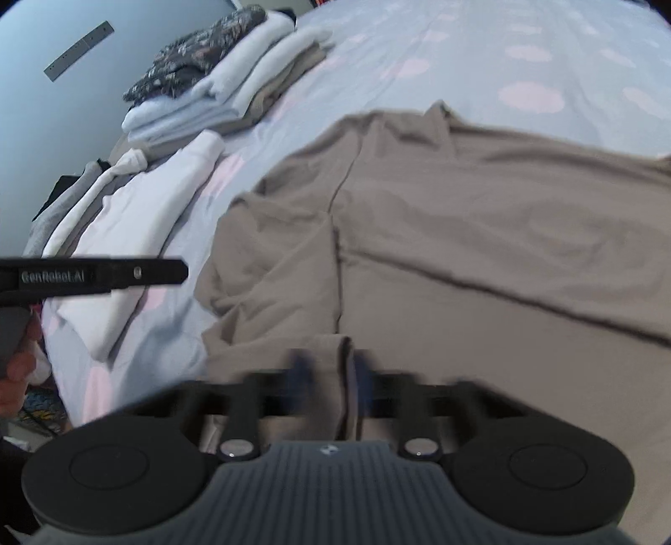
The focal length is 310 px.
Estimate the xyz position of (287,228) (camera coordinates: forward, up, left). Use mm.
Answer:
(227, 39, 31)

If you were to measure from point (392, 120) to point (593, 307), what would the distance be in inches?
8.69

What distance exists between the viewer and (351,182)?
0.231 meters

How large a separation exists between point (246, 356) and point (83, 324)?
27.3cm

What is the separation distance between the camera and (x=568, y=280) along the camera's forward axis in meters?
0.141

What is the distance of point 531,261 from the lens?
0.156 meters

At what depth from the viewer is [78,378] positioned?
30.5cm

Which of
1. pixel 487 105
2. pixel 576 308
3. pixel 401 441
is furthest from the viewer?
pixel 487 105

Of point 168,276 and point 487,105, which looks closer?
point 168,276

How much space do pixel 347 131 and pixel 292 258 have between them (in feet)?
0.480

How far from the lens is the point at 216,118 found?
0.378 m

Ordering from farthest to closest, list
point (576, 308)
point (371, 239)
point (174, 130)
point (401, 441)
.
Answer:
1. point (174, 130)
2. point (371, 239)
3. point (576, 308)
4. point (401, 441)

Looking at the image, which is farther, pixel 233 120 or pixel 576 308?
pixel 233 120

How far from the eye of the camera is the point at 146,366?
255 mm

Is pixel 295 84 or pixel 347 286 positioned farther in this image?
pixel 295 84

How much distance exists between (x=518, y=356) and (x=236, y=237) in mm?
214

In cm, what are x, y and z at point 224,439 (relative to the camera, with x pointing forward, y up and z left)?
(5.9, -3.4, 2.2)

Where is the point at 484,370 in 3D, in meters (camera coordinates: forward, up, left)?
(0.146, -0.046, -0.081)

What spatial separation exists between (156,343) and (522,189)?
331 millimetres

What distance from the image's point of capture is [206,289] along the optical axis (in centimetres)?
24.2

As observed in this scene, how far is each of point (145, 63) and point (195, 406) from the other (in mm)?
1901

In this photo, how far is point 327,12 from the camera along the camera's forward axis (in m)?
0.818

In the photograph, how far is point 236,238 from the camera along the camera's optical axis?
0.243 m
